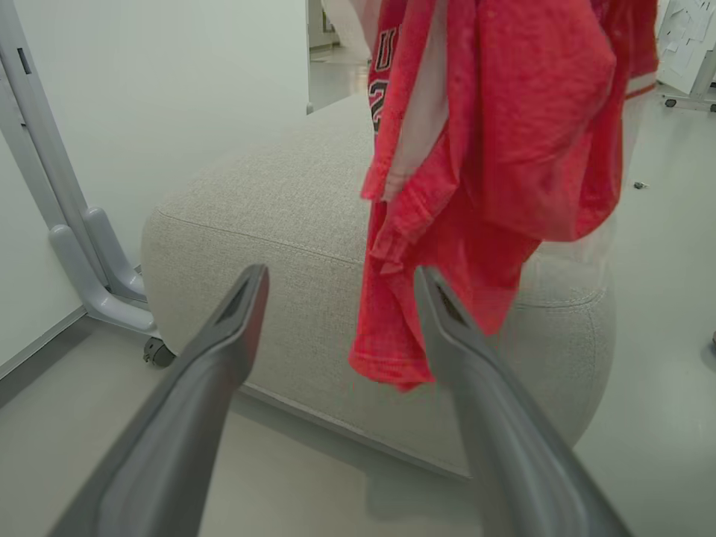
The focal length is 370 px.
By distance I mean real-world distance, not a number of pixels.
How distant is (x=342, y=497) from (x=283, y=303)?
289mm

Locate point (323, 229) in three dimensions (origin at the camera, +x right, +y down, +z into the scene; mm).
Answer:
(-35, -40, 370)

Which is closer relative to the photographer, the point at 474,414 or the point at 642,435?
the point at 474,414

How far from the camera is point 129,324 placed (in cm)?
61.5

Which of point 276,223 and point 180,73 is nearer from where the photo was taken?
point 276,223

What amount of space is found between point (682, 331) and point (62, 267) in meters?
1.168

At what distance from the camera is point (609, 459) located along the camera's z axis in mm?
522

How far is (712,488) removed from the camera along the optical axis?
0.490 m

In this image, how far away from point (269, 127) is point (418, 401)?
100.7 centimetres

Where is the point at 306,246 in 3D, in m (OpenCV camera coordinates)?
(-0.051, -0.022, 0.363)

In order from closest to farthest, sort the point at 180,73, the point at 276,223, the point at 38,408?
1. the point at 276,223
2. the point at 38,408
3. the point at 180,73

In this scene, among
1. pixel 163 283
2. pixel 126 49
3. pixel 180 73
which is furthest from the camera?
pixel 180 73

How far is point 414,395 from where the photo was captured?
35.4 centimetres

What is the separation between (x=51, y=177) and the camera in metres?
0.538

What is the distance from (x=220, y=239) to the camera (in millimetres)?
390

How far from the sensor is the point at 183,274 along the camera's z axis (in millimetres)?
412

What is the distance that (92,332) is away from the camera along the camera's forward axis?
0.676 metres

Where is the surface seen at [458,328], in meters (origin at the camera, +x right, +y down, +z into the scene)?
(0.023, 0.014, 0.087)

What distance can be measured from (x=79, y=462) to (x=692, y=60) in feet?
12.431

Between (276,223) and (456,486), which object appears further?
(456,486)

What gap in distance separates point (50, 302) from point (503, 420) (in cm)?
74.9

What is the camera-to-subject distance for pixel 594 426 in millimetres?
563

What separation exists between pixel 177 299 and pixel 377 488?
356 mm
